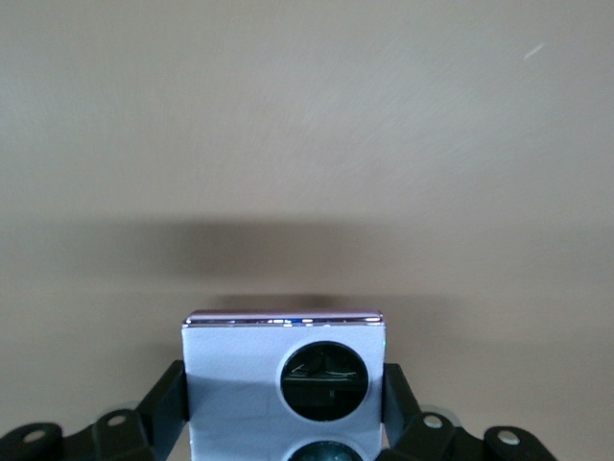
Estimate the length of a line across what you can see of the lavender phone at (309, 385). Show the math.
Physical span ~ 7.2 cm
Endpoints: (188, 385), (381, 385)
Apparent span = 381 - 188 = 193 px
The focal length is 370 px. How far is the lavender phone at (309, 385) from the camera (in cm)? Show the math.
Distance = focal length * physical span / apparent span = 370 * 7.2 / 193 = 13.8 cm
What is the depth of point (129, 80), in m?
0.174
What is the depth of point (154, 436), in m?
0.117
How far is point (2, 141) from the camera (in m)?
0.177
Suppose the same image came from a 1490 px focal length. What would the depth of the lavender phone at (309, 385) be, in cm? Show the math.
Distance = focal length * physical span / apparent span = 1490 * 7.2 / 193 = 55.6 cm
